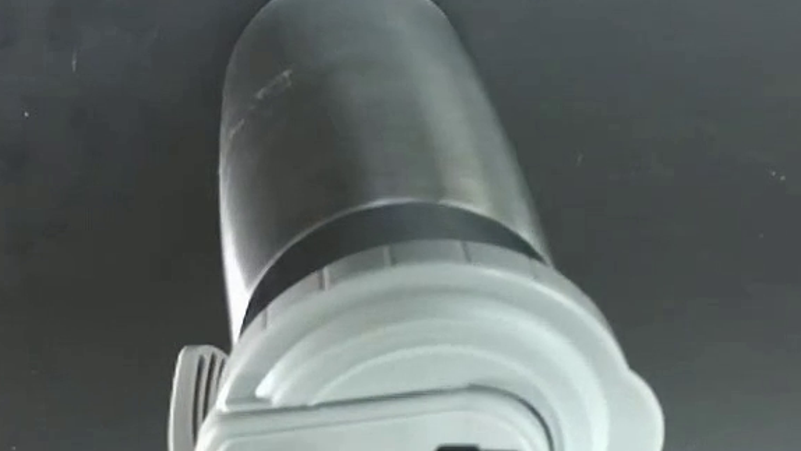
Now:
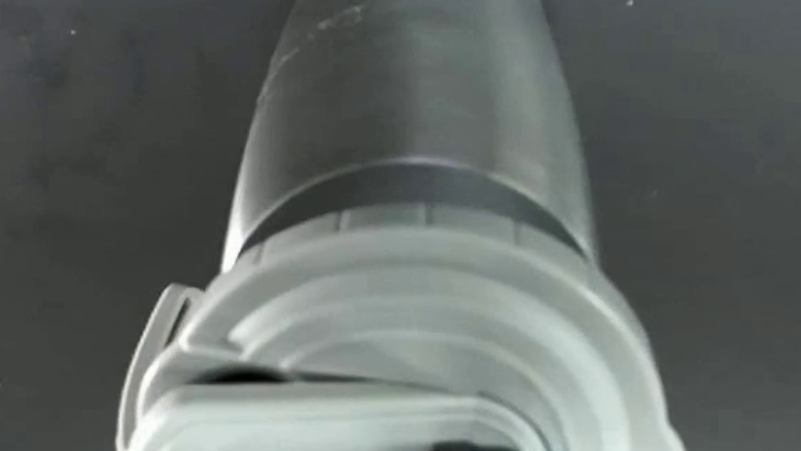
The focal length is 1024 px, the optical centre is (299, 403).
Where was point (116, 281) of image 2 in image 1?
[106, 331]
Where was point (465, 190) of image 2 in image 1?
[422, 221]
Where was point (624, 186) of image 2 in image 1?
[552, 158]
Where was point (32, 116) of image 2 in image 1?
[2, 197]
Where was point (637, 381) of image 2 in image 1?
[587, 345]
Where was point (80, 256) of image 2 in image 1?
[68, 315]
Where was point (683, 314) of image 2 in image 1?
[627, 262]
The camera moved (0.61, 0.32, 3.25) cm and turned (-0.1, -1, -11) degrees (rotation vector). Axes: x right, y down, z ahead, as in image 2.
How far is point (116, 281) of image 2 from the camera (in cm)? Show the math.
In image 1: (106, 331)
Lens distortion: small
With the camera's turn undone = (106, 331) rotated by (0.1, 1, 11) degrees = (142, 296)
Disparity in x = 142 - 116 = 26 px
Pixels from centre = 142 - 299 = -157 px
Depth = (focal length × move right - pixels from centre × move ahead) / disparity = (1024 × 0.61 - (-157) × 3.25) / 26 = (624.64 - (-510.25)) / 26 = 1134.89 / 26 = 43.6 cm
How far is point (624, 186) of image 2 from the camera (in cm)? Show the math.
In image 1: (552, 158)
Lens distortion: small
With the camera's turn undone = (552, 158) rotated by (0.1, 1, 11) degrees = (614, 210)
Disparity in y = 210 - 186 = 24 px
Pixels from centre = 210 - 403 = -193 px
Depth = (focal length × move down - pixels from centre × move ahead) / disparity = (1024 × 0.32 - (-193) × 3.25) / 24 = (327.68 - (-627.25)) / 24 = 954.93 / 24 = 39.8 cm
